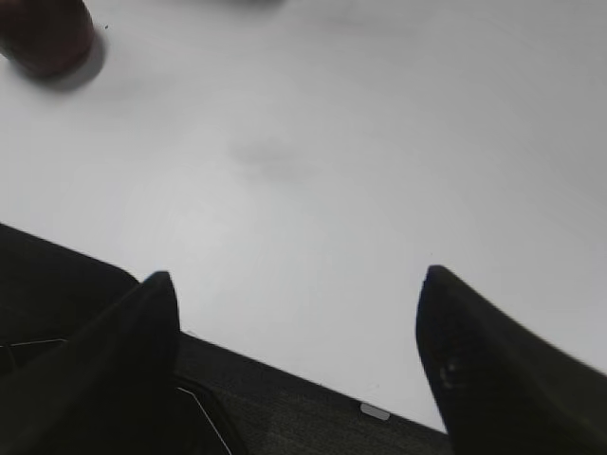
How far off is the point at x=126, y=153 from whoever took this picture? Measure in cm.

34.5

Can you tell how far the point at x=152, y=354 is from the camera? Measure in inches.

4.0

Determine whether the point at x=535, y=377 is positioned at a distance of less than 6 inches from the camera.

yep

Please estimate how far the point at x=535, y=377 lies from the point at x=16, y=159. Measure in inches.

14.6

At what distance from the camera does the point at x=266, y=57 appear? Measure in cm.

37.6

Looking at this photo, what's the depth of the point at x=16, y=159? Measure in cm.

34.2

